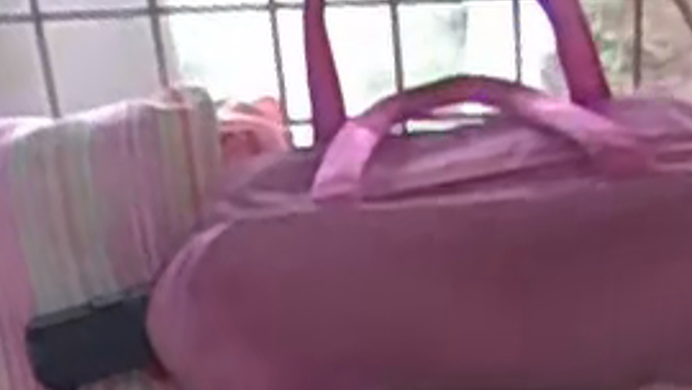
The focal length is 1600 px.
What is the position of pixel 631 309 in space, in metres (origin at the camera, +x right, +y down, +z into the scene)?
(0.114, 0.046, 0.635)

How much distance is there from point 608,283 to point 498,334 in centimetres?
4.9

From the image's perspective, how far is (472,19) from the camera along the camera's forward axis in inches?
31.47

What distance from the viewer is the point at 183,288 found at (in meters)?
0.65

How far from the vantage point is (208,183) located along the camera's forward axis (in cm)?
70.3

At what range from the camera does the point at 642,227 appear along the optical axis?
61.5cm

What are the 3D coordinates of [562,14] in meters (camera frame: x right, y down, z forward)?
(0.085, -0.070, 0.627)

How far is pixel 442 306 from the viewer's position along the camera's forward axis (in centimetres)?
63.6

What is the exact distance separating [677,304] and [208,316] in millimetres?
189

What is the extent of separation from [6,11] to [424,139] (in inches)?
8.58

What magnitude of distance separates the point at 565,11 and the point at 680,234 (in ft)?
0.32

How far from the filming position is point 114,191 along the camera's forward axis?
2.275 feet

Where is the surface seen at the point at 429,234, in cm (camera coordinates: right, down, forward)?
(3.2, 1.5, 61.9)

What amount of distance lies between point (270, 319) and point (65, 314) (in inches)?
4.37

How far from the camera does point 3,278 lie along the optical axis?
71.5 centimetres

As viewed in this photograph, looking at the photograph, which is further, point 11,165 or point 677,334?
point 11,165

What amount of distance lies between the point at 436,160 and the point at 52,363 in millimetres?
188

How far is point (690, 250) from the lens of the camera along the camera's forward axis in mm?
629

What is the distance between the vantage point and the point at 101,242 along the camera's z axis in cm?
70.2
